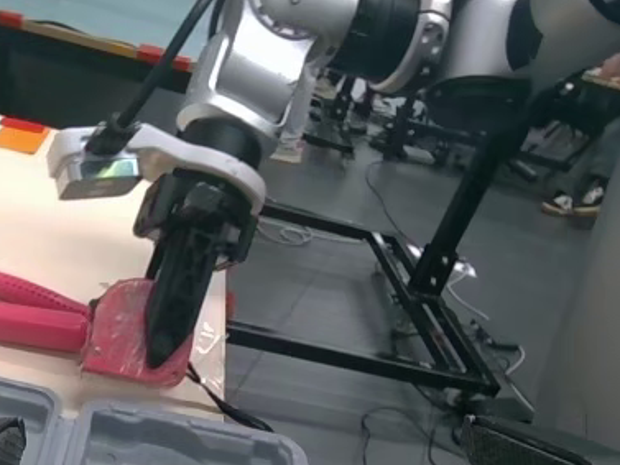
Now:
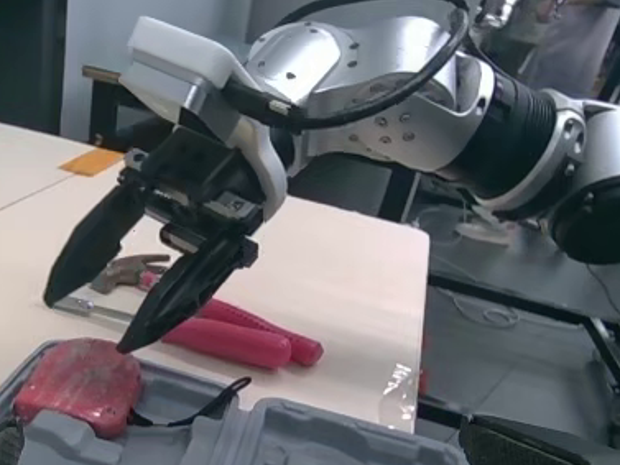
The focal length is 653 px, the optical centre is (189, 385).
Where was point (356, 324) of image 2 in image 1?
hidden
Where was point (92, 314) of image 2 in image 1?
out of view
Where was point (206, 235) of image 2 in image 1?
moved
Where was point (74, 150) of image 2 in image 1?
out of view
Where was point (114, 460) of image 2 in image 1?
out of view
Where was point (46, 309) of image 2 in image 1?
out of view
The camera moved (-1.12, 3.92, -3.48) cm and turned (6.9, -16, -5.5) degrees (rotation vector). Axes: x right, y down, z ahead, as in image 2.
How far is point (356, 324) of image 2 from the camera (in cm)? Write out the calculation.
In image 1: hidden, so can't triangulate
Depth by eye ≈ 50.8 cm
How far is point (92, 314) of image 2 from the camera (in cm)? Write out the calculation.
In image 1: out of view, so can't triangulate
Depth by eye ≈ 45.8 cm
